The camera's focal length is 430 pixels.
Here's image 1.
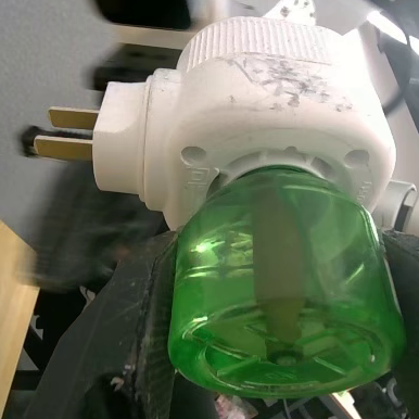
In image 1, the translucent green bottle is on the right.
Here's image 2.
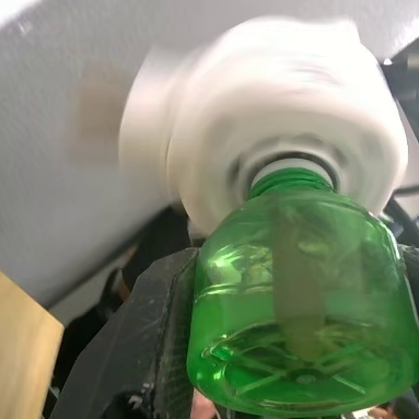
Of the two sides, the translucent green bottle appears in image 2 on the right.
